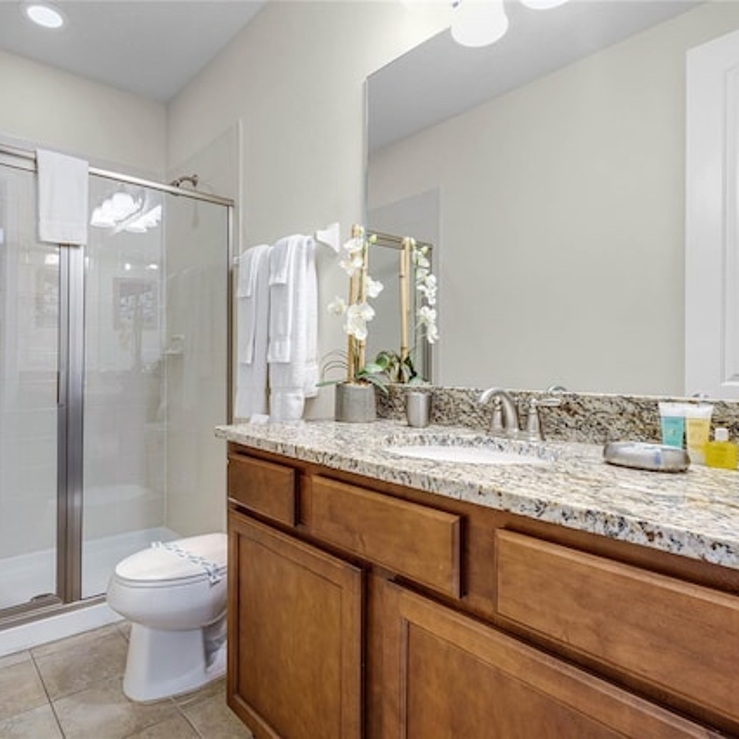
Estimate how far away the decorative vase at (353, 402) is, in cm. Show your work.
Edge pixels: (335, 402), (376, 402)
Actual span ~ 13.2 cm
Span in pixels = 376 - 335 = 41 px
Focal length ~ 510 px
Distance = focal length * actual span / span in pixels = 510 * 13.2 / 41 = 164.2 cm
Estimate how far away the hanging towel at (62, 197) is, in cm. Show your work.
Edge pixels: (61, 153), (61, 245)
Actual span ~ 38.2 cm
Span in pixels = 245 - 153 = 92 px
Distance = focal length * actual span / span in pixels = 510 * 38.2 / 92 = 211.8 cm
